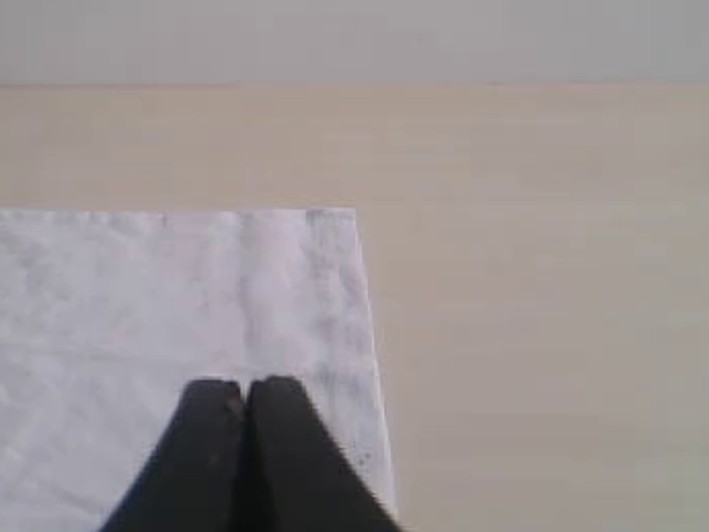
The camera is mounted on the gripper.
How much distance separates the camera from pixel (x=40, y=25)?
0.620 metres.
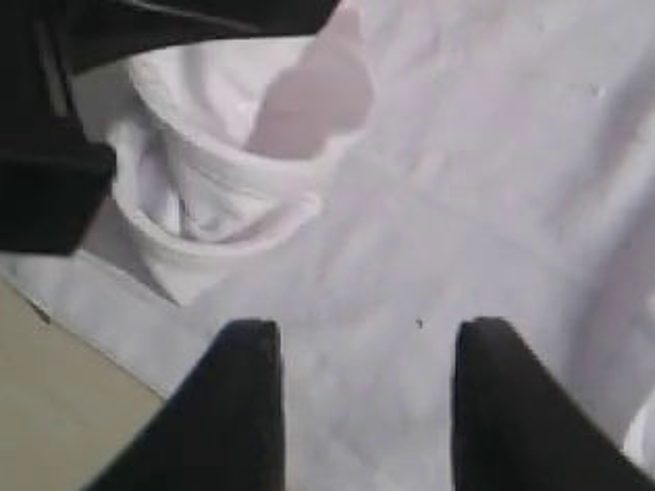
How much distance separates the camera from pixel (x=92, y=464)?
0.425 metres.
